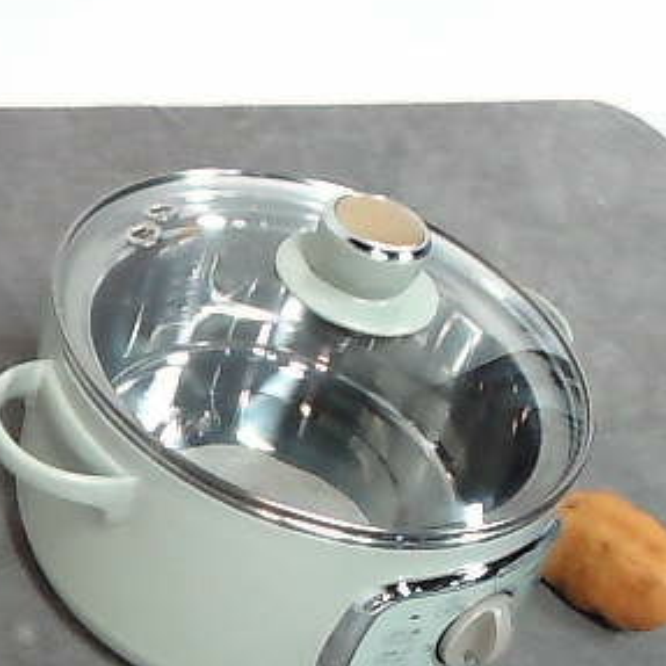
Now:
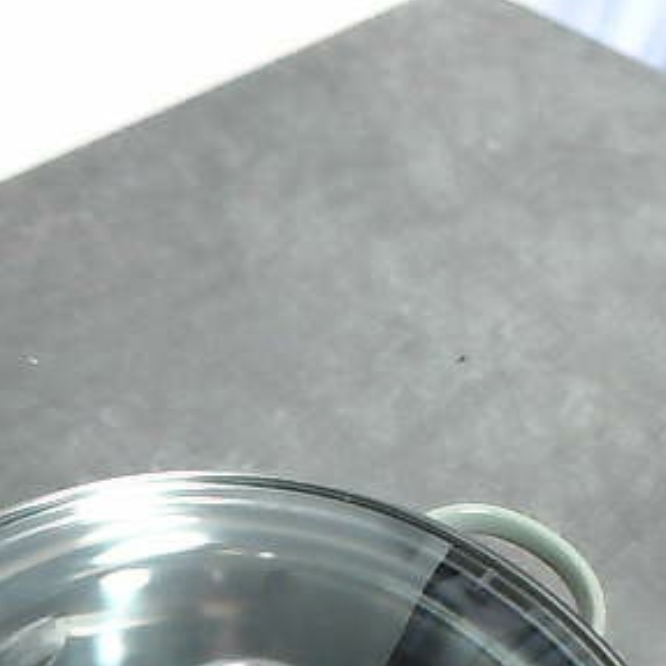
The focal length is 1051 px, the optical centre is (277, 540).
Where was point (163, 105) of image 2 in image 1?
[374, 102]
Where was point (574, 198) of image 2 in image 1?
[647, 248]
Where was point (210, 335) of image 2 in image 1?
hidden
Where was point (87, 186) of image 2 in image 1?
[308, 127]
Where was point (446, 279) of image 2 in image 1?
[538, 260]
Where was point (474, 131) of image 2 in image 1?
[590, 189]
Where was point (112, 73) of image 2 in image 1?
[349, 63]
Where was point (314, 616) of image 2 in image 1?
hidden
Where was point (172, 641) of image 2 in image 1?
hidden
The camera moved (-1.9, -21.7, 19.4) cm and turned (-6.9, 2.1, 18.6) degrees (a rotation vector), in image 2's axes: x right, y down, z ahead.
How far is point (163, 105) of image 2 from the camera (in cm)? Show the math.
Match in image 1: (374, 102)
Lens distortion: small
Without the rotation = (374, 102) rotated by (6.9, -2.1, -18.6) degrees = (166, -55)
Disparity in y = -55 - 105 = -160 px
Pixels from centre = -55 - 540 = -595 px
Depth = (focal length * move down - pixels from centre * move ahead) / disparity = (1051 * (-21.7) - (-595) * 19.4) / (-160) = (-22806.7 - (-11543)) / (-160) = -11263.7 / (-160) = 70.4 cm
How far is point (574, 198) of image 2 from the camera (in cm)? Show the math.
Match in image 1: (647, 248)
Lens distortion: small
Without the rotation = (647, 248) rotated by (6.9, -2.1, -18.6) degrees = (485, 10)
Disparity in y = 10 - 198 = -188 px
Pixels from centre = 10 - 540 = -530 px
Depth = (focal length * move down - pixels from centre * move ahead) / disparity = (1051 * (-21.7) - (-530) * 19.4) / (-188) = (-22806.7 - (-10282)) / (-188) = -12524.7 / (-188) = 66.6 cm
